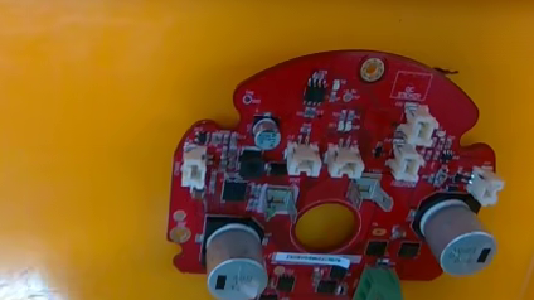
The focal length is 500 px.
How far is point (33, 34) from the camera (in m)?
0.123
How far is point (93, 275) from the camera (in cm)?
15.1
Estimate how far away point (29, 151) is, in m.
0.135
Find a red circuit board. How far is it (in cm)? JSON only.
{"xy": [344, 102], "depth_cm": 12.6}
